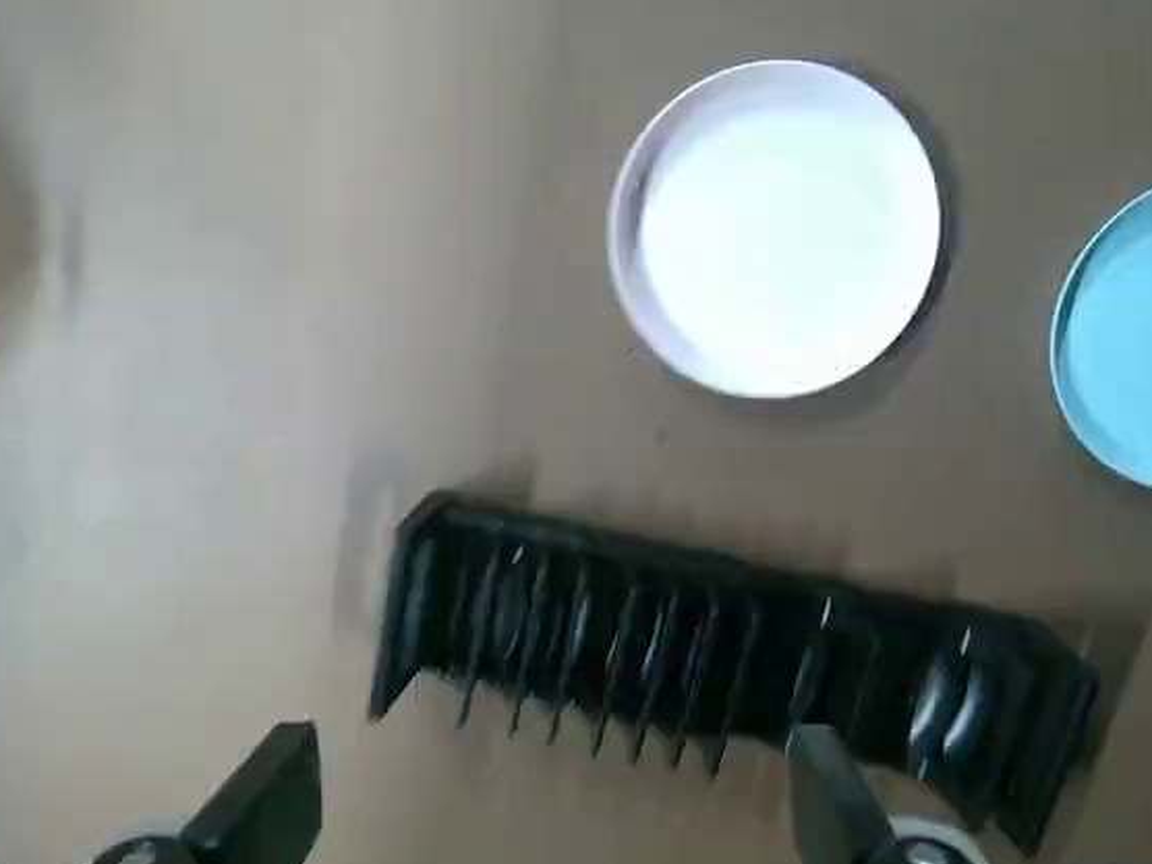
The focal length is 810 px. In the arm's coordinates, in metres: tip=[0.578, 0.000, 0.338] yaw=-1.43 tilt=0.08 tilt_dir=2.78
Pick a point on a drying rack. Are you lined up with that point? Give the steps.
Drying rack: at (728, 645)
Where the gripper would land: (614, 439)
Error right in the image ≈ 0.069 m
Error up in the image ≈ -0.120 m
Image right, in the arm's axes = (cos(yaw), sin(yaw)) = (cos(-1.43), sin(-1.43)) = (0.140, -0.990)
Image up, in the arm's axes = (-sin(yaw), cos(yaw)) = (0.990, 0.140)
Move = error right * image right + error up * image up = 0.069 * (0.140, -0.990) + (-0.120) * (0.990, 0.140) = (-0.109, -0.085) m
New position = tip + move = (0.578, 0.000) + (-0.109, -0.085) = (0.469, -0.085) m
Length of the move = sqrt((-0.109)^2 + (-0.085)^2) = 0.138 m
Lined up (within 0.02 m)? 0.138 >= 0.02, so no
